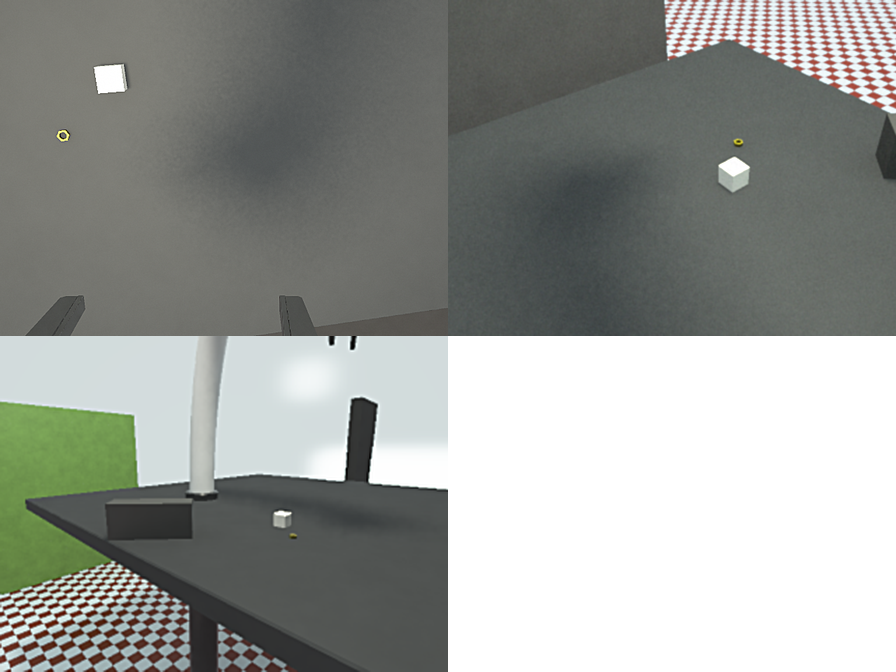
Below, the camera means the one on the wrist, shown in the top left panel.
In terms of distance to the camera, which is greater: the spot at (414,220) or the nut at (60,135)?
The farther one is the spot at (414,220).
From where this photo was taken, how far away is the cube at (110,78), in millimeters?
Roughly 396 millimeters.
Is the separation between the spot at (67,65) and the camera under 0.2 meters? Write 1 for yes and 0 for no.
0
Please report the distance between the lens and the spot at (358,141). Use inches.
Looks like 18.0 inches.
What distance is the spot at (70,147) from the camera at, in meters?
It's 0.431 meters away.
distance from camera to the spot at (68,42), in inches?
It's 16.0 inches away.
